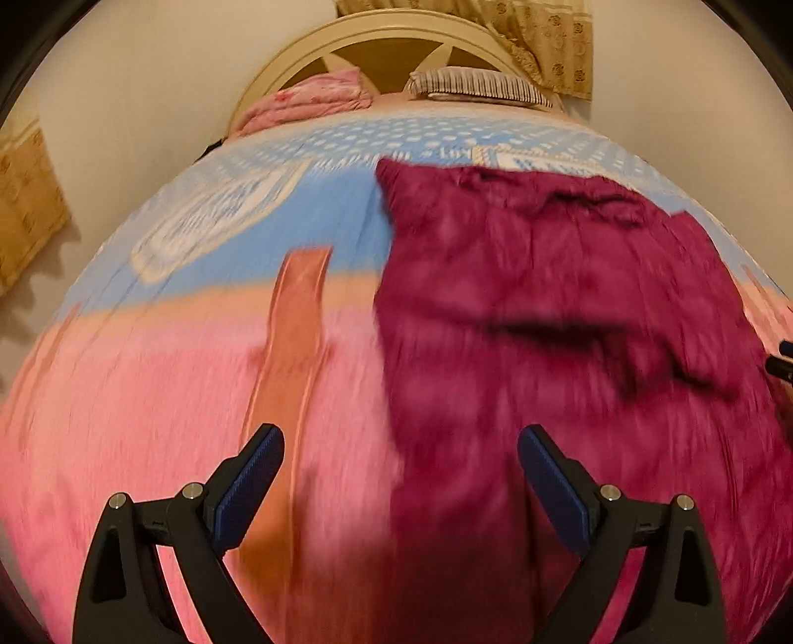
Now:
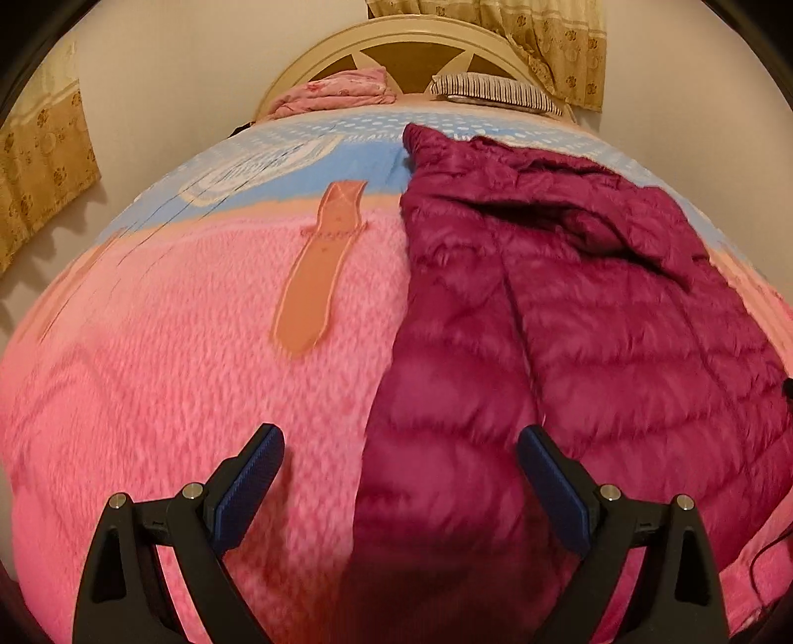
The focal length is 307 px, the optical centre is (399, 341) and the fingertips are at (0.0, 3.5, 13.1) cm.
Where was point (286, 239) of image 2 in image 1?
[232, 375]
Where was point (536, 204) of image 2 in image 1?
[572, 319]
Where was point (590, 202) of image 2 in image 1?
[640, 304]
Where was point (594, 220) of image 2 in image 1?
[648, 343]
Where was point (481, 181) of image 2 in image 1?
[485, 263]
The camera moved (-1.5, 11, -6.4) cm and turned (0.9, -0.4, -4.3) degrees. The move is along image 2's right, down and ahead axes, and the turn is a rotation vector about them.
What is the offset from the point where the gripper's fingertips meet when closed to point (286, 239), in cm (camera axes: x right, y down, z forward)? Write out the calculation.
In image 1: (232, 375)
Lens distortion: too large to triangulate
Estimated depth ≈ 25.5 cm
Right of the camera ≈ -10.3 cm
Down from the camera ≈ -9.3 cm
Offset = (right, down, depth) - fingertips = (-10.3, -9.3, 25.5) - (0.0, 3.5, 13.1) = (-10.3, -12.8, 12.4) cm
Between the fingers? no
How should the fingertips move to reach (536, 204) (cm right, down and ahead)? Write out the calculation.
In image 1: (572, 319)
Lens distortion: too large to triangulate
Estimated depth ≈ 21.5 cm
Right of the camera ≈ 11.2 cm
Down from the camera ≈ -11.3 cm
Offset = (right, down, depth) - fingertips = (11.2, -11.3, 21.5) - (0.0, 3.5, 13.1) = (11.2, -14.8, 8.4) cm
Between the fingers? no
